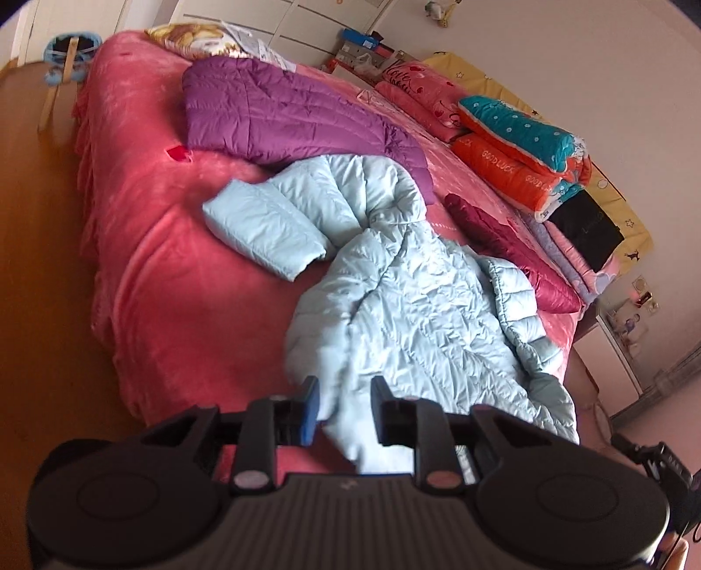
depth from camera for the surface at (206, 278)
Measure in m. 0.281
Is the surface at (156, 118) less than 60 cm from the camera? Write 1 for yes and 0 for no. 1
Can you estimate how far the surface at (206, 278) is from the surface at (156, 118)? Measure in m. 0.317
